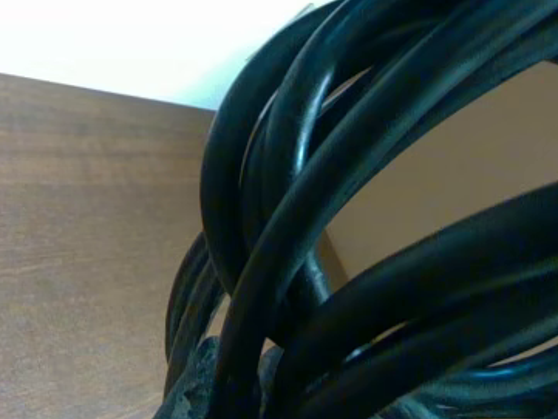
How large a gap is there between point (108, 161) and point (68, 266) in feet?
0.53

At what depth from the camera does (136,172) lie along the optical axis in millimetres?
654

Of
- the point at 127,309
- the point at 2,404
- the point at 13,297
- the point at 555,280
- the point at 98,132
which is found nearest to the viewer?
the point at 555,280

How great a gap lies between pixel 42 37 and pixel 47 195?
0.575 feet

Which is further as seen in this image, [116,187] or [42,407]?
[116,187]

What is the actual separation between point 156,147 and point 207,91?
144mm

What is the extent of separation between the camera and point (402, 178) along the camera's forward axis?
2.901ft

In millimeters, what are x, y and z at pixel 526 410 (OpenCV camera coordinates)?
(53, 43, 108)

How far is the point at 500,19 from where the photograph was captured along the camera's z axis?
0.07m

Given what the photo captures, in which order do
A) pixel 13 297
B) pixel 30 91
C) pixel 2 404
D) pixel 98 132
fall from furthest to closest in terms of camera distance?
pixel 98 132
pixel 30 91
pixel 13 297
pixel 2 404

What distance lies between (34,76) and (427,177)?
619 mm

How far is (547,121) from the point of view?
761 millimetres

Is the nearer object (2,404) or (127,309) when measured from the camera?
(2,404)

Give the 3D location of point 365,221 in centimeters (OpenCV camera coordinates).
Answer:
(15.7, 2.2, 92.1)

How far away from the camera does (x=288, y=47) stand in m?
0.09

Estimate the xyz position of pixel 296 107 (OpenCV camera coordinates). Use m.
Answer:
(0.003, -0.016, 0.080)

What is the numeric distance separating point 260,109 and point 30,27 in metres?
0.54

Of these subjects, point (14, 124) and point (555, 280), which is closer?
point (555, 280)

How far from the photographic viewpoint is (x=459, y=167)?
0.83 m

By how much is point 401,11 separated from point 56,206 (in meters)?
0.53

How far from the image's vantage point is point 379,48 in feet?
0.27

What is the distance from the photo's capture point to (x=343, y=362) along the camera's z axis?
0.07 metres

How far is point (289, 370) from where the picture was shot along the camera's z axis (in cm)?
7.6
